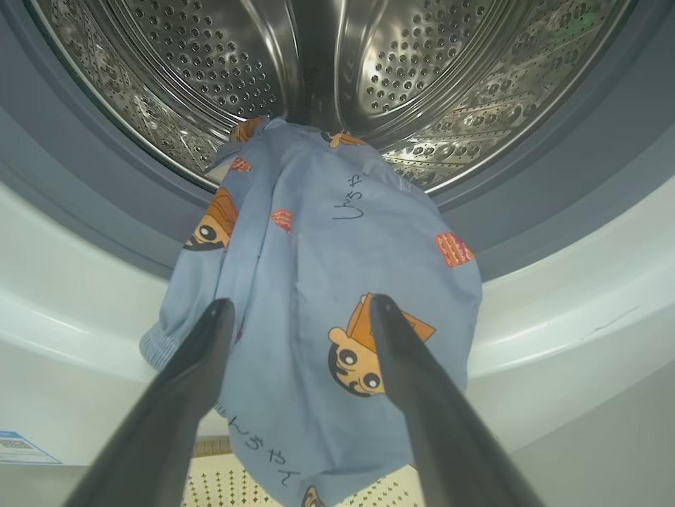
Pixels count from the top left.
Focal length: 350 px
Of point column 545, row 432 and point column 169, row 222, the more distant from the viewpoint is point column 545, row 432.
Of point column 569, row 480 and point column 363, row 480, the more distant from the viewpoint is point column 569, row 480.
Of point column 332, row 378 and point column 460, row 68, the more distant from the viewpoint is point column 460, row 68.
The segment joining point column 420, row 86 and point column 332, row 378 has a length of 40.4 cm.
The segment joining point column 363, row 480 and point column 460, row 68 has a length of 43.8 cm.
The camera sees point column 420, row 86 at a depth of 44.2 cm.
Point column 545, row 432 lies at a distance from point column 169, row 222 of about 40.3 cm.
